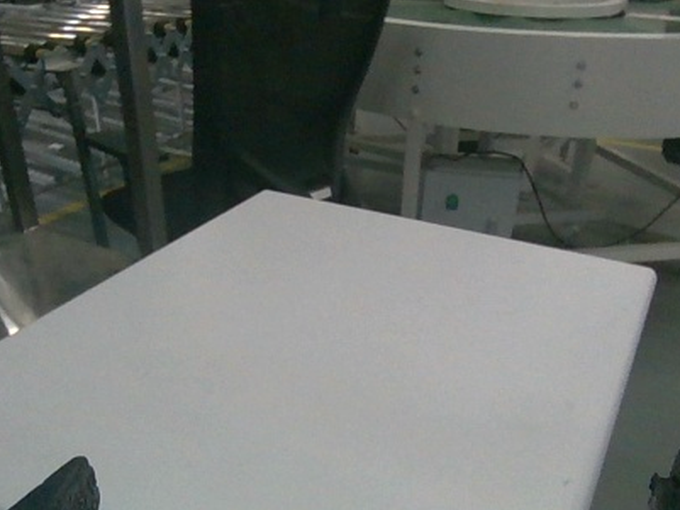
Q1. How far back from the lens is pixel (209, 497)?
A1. roughly 42.5 centimetres

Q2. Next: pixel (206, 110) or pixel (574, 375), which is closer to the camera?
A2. pixel (574, 375)

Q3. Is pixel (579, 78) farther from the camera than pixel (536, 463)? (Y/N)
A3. Y

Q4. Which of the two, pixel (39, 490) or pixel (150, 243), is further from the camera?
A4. pixel (150, 243)

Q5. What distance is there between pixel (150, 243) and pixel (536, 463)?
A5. roughly 91.9 centimetres

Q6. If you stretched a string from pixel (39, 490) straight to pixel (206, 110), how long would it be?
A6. roughly 123.3 centimetres

